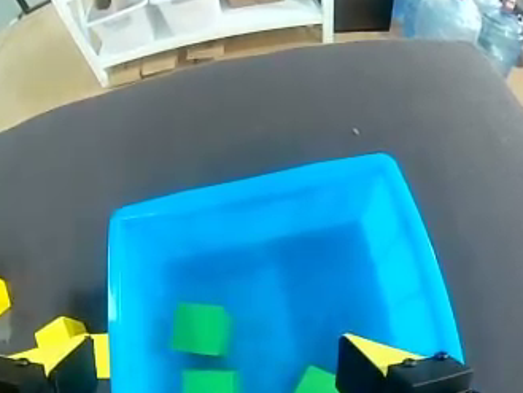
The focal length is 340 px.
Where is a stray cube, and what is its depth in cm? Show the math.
Position in the image: (202, 328)
Edges: (198, 354), (204, 303)
Size in the image = √((204 − 198)² + (354 − 303)²) = 51 px
Actual size ≈ 3.1 cm
Depth = focal length × actual size ÷ size in the image = 340 × 3.1 ÷ 51 = 20.7 cm
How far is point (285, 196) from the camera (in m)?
0.188
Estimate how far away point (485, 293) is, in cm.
18.9
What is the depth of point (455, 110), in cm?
26.0
